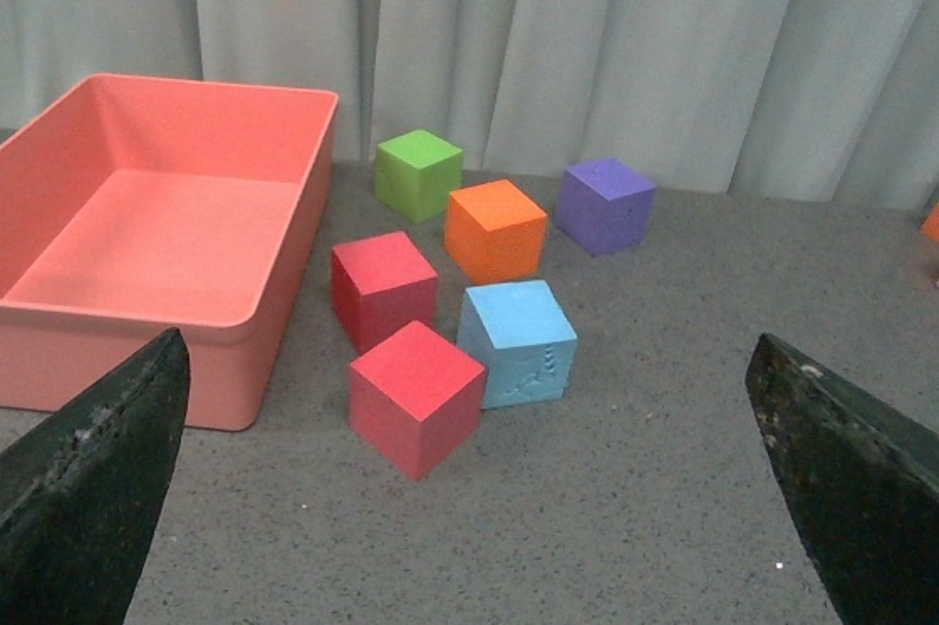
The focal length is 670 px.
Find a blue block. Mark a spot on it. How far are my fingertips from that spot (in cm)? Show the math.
Where the fingertips would meet: pixel (459, 373), depth ~ 10.2 cm
Blue block: pixel (515, 330), depth ~ 43.1 cm
Forward = object depth - fingertip depth = 43.1 - 10.2 = 32.9 cm
Right of the fingertips ~ 6.5 cm
Down from the fingertips ~ 4.2 cm
Straight-line distance = sqrt(forward**2 + right**2 + down**2) = sqrt(32.9**2 + 6.5**2 + 4.2**2) = 33.8 cm
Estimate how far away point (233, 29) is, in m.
0.677
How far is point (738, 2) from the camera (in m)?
0.596
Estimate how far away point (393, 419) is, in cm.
39.1
